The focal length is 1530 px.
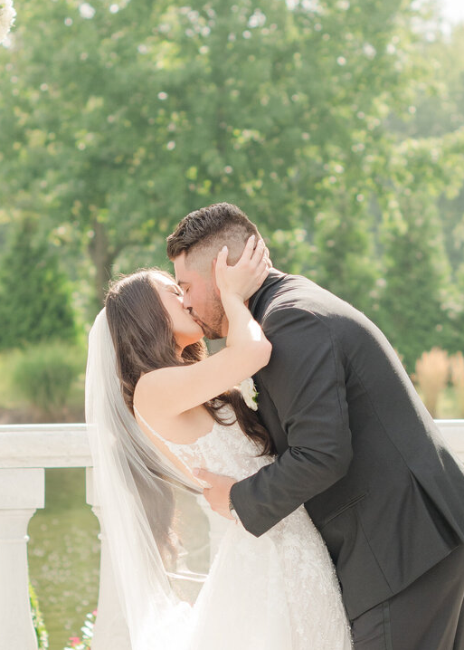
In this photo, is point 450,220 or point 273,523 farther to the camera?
point 450,220

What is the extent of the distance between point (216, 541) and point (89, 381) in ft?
3.92

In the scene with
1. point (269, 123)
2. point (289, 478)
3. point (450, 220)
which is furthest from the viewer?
point (450, 220)

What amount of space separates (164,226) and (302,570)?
99.9 ft

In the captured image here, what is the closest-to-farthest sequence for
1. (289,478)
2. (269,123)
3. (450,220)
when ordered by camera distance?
(289,478)
(269,123)
(450,220)

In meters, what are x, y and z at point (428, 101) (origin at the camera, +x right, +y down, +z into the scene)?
(7.77, -8.80, 62.10)

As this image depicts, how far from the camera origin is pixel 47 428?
5866mm

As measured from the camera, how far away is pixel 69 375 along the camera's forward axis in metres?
33.8

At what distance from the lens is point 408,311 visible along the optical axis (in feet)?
127

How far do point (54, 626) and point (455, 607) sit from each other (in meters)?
9.74

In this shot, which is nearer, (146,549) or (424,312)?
(146,549)

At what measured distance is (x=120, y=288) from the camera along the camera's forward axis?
4239 millimetres

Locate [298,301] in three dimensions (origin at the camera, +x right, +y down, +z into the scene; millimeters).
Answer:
(176, -60, 4110)

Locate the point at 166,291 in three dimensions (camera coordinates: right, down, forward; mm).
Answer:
(-179, -92, 4212)

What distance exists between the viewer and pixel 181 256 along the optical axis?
4167 mm

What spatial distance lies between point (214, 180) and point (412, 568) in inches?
1188

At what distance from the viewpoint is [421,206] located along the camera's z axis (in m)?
39.7

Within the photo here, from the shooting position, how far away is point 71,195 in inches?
1360

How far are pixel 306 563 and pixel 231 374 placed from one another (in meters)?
0.63

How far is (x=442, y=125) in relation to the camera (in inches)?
2520

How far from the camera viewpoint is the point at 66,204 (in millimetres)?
34683

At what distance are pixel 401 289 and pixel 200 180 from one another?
699cm
